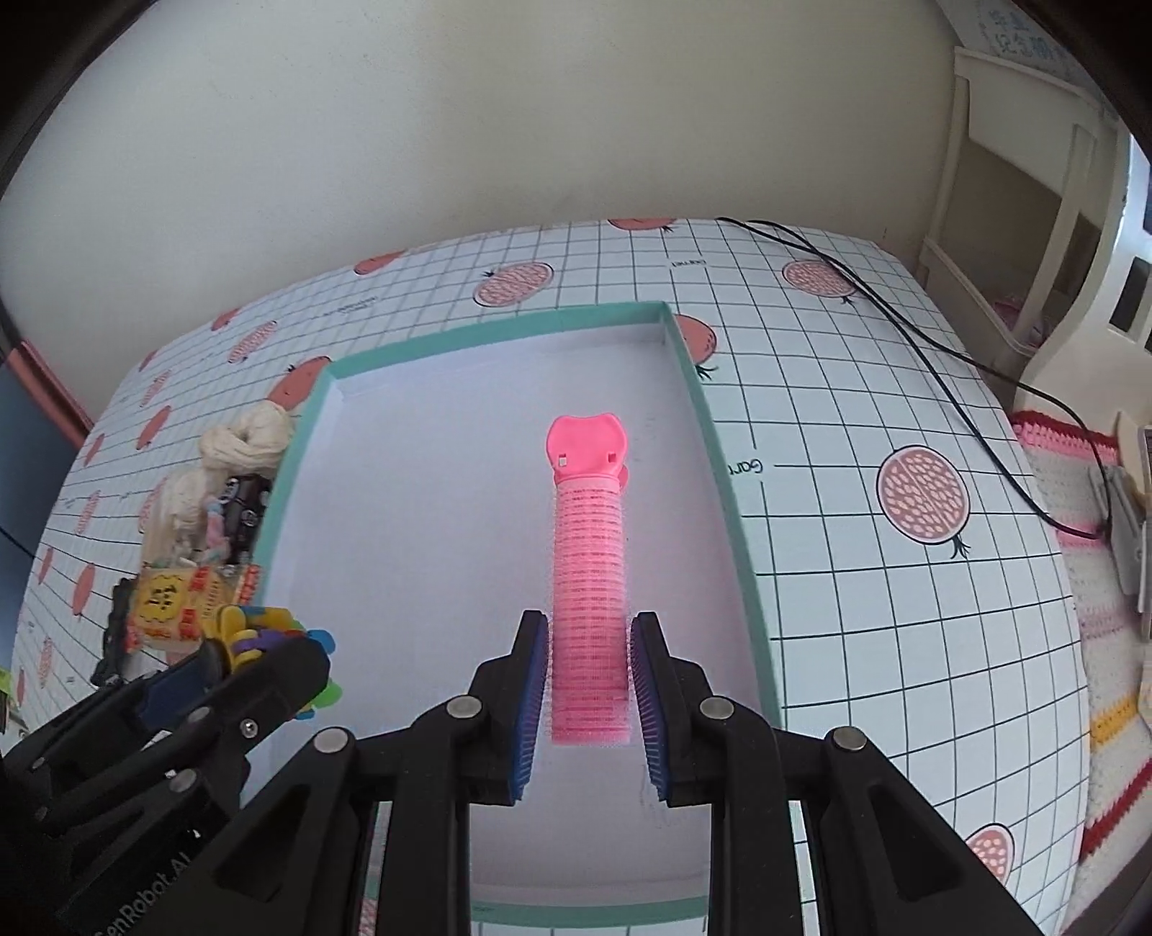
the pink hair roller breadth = 0.8 in
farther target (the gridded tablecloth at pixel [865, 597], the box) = The box
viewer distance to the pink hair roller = 4.9 in
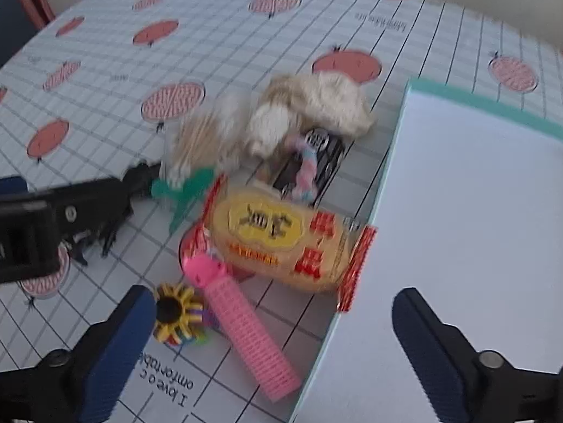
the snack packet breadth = 1.7 in
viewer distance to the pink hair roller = 7.1 in
